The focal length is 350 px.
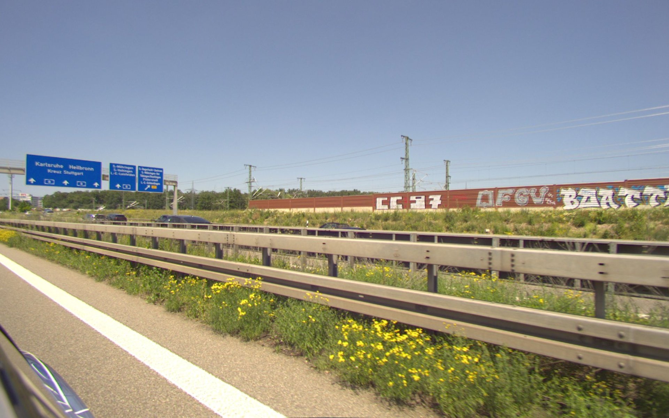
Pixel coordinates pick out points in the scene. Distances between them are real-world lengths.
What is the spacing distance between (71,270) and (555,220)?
32597 millimetres

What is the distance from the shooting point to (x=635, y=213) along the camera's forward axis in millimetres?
26374

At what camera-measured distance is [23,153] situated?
46861 millimetres

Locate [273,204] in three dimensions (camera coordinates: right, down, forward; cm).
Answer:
(-916, -50, 5658)

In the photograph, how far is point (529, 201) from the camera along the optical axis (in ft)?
109

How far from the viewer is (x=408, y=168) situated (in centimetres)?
5227

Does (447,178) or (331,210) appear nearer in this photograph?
(331,210)

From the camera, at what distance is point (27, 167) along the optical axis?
4716cm

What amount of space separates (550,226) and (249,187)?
62.7 metres

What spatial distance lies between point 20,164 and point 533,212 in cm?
6325

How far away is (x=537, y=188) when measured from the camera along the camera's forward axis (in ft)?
107

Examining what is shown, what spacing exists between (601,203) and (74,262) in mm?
36121

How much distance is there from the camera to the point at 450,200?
3818cm

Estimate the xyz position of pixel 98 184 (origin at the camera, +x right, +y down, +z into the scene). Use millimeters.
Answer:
(-35427, -3449, 53313)

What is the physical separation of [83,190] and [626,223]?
64.5 metres

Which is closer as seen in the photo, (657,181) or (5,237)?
(5,237)

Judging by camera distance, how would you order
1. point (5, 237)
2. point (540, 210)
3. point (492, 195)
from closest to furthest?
point (5, 237)
point (540, 210)
point (492, 195)

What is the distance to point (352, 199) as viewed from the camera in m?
46.9

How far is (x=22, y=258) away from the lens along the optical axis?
11831 millimetres

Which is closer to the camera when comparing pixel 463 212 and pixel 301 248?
pixel 301 248

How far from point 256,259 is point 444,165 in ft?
219

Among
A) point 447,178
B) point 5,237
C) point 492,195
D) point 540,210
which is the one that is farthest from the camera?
point 447,178

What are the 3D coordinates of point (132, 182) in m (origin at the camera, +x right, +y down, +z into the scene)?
(-32.28, -4.12, 56.99)
